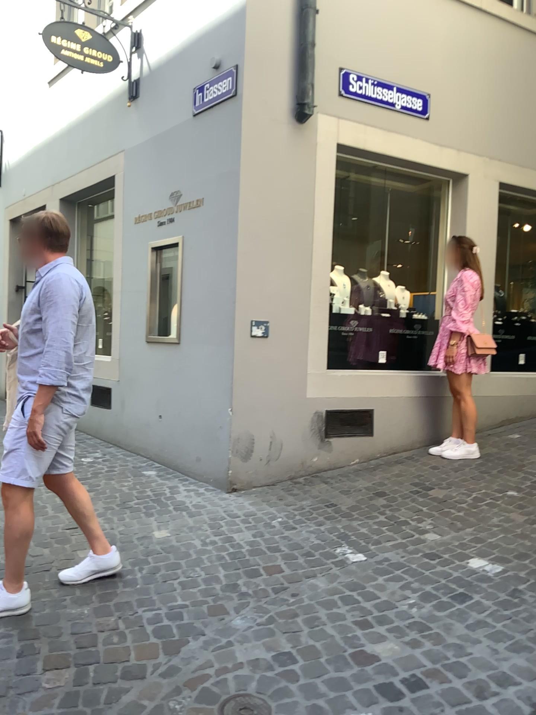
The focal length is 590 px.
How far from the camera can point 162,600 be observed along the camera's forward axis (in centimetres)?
264

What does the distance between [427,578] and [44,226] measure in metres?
2.38

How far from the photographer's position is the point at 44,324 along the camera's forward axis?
8.09 feet

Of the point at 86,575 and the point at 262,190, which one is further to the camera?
the point at 262,190

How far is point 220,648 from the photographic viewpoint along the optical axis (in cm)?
229

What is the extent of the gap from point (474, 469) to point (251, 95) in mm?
3101

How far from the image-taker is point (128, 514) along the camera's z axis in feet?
12.1

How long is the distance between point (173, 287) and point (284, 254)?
1.03 m

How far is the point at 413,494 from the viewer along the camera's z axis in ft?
13.0

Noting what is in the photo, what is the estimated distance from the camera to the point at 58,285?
2.43m

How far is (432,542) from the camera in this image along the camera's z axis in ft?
10.6

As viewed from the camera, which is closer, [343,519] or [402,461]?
[343,519]

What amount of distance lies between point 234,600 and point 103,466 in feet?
7.97

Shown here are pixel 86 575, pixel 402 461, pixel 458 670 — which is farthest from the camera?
pixel 402 461

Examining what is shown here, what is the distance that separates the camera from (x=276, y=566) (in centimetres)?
298

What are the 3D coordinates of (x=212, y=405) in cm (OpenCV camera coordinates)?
(-41, 36, 430)

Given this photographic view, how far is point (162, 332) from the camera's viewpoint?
4996mm

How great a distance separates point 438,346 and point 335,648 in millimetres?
2853

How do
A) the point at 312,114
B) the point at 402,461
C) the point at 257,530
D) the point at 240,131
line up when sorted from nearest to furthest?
the point at 257,530 < the point at 240,131 < the point at 312,114 < the point at 402,461

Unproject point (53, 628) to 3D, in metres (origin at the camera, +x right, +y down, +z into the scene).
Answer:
(-0.87, 1.10, 2.39)

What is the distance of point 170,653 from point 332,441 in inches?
98.4

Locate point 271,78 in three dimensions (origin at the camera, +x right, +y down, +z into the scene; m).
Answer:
(0.01, -1.95, 4.18)

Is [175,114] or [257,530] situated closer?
[257,530]
